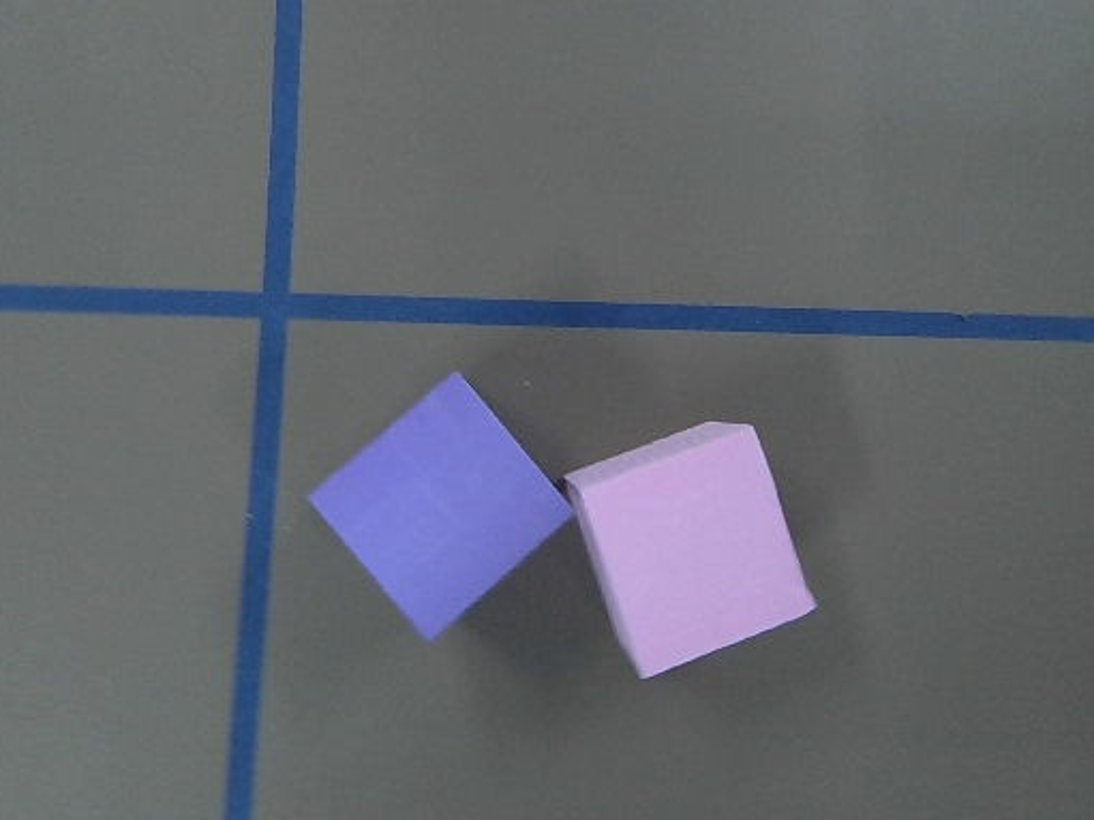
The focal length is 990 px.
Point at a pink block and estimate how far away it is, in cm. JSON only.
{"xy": [681, 514], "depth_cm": 28.3}
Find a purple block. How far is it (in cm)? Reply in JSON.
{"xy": [444, 504], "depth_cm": 28.4}
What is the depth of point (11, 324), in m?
0.338
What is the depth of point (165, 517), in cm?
33.9
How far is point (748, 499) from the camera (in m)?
0.284
